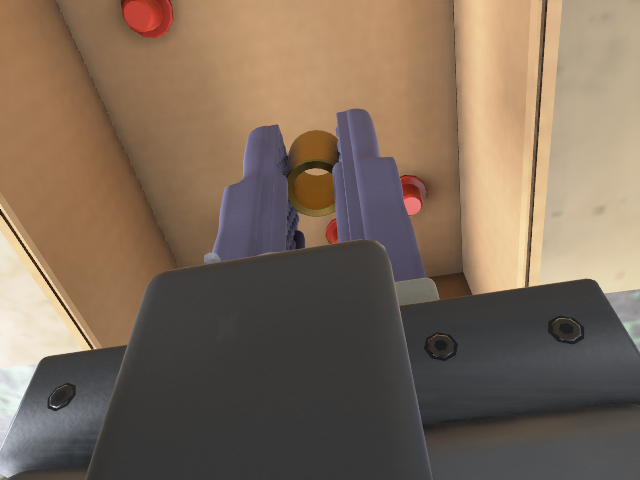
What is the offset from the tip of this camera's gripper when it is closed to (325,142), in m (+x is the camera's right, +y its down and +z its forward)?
(0.003, -0.002, -0.010)

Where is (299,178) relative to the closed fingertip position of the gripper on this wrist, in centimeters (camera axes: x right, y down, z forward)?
(-0.5, 0.8, -0.2)

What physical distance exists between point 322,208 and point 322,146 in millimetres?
19

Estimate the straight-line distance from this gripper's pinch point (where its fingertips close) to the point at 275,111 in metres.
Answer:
0.099

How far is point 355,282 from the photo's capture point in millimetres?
52

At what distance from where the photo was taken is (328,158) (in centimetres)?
13.6

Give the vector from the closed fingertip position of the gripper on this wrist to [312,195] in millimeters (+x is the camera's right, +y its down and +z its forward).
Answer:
(-1, 14, -5)

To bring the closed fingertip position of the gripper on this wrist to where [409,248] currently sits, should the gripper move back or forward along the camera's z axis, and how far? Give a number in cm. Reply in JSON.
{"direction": "back", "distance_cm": 5.9}

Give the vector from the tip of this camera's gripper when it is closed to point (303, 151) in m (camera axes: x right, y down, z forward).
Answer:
(-0.004, 0.002, -0.015)

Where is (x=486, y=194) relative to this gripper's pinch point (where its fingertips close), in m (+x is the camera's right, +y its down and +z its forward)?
(0.078, 0.008, 0.057)

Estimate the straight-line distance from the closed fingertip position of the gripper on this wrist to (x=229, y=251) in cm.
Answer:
6.1

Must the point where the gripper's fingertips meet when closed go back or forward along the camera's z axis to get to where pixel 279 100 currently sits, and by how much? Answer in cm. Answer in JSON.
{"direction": "forward", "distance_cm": 8.5}

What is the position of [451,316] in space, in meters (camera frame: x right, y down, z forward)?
(0.020, 0.012, 0.072)

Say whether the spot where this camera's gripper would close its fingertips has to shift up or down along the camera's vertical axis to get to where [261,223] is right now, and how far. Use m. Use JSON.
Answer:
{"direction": "down", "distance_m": 0.025}

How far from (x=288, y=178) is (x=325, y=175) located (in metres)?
0.027

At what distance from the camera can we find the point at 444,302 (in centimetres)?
7.4

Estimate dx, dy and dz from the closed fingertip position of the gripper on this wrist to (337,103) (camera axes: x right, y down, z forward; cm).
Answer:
(1.1, -4.2, 8.6)

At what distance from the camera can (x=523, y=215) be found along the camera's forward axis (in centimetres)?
16.8

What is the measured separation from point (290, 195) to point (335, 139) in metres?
0.027

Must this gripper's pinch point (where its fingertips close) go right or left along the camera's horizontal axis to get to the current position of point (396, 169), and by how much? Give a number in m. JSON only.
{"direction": "right", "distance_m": 0.021}
